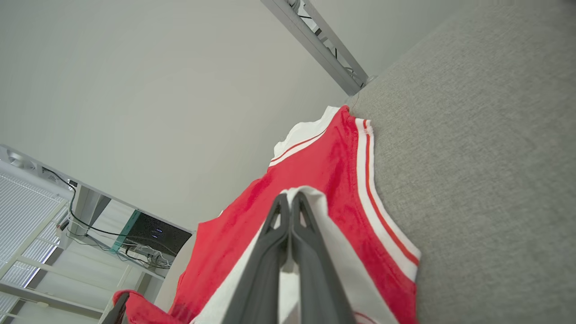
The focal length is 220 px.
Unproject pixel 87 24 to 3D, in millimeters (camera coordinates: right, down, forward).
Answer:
(-456, -310, 482)

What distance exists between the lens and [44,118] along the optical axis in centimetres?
66.0

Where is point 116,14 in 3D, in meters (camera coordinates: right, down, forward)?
(-0.380, -0.326, 0.474)

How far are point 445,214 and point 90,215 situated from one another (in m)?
1.43

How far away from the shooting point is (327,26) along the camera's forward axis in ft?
1.56

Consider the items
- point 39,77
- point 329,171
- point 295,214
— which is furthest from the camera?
point 39,77

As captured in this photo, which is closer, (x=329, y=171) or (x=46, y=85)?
(x=329, y=171)

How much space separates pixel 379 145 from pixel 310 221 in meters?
0.17

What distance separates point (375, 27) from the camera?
1.550 ft

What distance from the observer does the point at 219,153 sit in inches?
28.90

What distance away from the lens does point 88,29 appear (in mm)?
490

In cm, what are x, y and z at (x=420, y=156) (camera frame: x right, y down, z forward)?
(10.7, -0.3, 17.7)

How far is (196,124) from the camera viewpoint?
26.17 inches

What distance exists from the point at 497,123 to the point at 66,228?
5.602ft

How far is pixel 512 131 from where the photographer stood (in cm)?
13.5

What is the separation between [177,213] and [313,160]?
2.919 feet

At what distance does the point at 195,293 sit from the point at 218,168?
19.46 inches

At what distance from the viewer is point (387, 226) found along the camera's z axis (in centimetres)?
16.3

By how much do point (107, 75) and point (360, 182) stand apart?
696 millimetres

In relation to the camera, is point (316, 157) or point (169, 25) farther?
point (169, 25)

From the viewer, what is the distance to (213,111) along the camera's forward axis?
635 millimetres

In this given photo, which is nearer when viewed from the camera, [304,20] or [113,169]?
[304,20]

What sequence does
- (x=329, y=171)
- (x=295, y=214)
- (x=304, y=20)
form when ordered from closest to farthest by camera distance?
(x=295, y=214) < (x=329, y=171) < (x=304, y=20)
